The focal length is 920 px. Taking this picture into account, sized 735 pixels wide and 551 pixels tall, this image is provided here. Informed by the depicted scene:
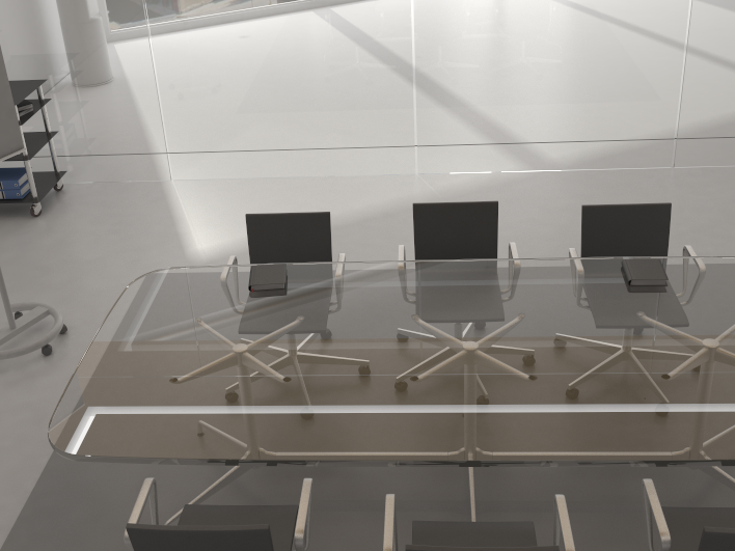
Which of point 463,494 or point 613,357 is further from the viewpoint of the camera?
point 463,494

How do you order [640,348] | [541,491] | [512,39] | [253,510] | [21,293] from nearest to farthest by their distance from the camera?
[253,510]
[640,348]
[541,491]
[21,293]
[512,39]

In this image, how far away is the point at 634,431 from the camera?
3.08 metres

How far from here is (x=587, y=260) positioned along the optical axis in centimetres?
411

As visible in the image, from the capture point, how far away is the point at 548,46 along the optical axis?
638 centimetres

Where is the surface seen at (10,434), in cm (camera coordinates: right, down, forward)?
(-170, 76, 439)

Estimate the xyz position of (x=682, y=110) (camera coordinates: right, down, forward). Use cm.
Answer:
(224, -118, 656)

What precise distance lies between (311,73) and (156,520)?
413 centimetres

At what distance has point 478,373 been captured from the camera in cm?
341

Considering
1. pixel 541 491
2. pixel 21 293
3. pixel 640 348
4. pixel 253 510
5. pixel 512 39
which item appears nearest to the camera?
pixel 253 510

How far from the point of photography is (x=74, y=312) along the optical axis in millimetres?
5362

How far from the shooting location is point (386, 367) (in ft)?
11.4

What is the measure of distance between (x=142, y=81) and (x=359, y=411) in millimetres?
4229

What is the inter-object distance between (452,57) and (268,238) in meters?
2.57

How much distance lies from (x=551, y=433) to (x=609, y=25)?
4.05 m

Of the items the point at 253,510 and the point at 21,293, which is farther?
the point at 21,293

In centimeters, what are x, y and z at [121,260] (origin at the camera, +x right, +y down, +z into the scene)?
(-158, -9, 590)

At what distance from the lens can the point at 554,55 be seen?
6.41 metres

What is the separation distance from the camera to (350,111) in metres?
6.69

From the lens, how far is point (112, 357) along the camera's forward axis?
11.9 ft

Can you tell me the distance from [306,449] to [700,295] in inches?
70.9

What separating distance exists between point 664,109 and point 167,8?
11.8 feet

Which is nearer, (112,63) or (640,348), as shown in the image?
(640,348)
